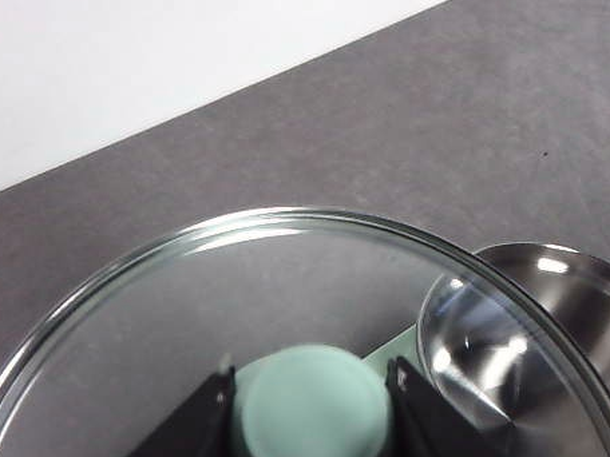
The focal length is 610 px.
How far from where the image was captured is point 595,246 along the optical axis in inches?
22.66

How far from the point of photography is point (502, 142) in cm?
67.3

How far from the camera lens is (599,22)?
2.764 feet

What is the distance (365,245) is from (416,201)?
44.3 centimetres

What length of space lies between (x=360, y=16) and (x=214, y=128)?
259 mm

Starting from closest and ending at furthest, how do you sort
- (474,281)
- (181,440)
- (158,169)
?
(181,440)
(474,281)
(158,169)

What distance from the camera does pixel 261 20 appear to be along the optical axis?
2.243 ft

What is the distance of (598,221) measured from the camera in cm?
59.7

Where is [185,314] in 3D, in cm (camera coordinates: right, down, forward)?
(-3.2, 2.3, 16.3)

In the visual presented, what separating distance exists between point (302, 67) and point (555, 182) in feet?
1.080

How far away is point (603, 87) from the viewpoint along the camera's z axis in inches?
29.22

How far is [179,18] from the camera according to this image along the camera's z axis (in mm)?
614

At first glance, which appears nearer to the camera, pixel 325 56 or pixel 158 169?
pixel 158 169

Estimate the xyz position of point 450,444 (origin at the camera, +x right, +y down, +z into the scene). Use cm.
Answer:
(2.1, 3.1, 8.6)

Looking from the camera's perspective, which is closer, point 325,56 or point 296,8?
point 296,8

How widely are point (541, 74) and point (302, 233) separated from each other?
0.680m

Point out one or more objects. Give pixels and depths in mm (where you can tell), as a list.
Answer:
- steamer (570, 362): 154 mm
- glass lid (143, 357)

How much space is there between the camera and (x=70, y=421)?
0.473ft
